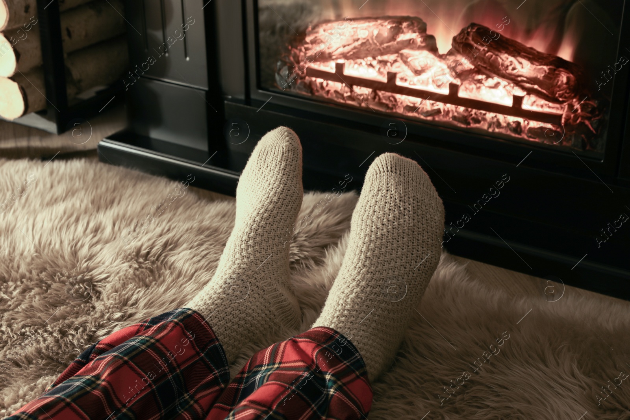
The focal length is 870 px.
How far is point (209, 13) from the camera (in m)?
1.272
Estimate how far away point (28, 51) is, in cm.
135.2
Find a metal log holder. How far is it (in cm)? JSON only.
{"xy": [436, 95], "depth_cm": 118.9}
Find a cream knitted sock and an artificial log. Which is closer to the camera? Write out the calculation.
Cream knitted sock: at (258, 248), depth ≈ 100.3 cm
Artificial log: at (367, 37), depth ≈ 121.5 cm
Depths: 100.3 < 121.5
Answer: cream knitted sock
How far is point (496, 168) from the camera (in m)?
1.144
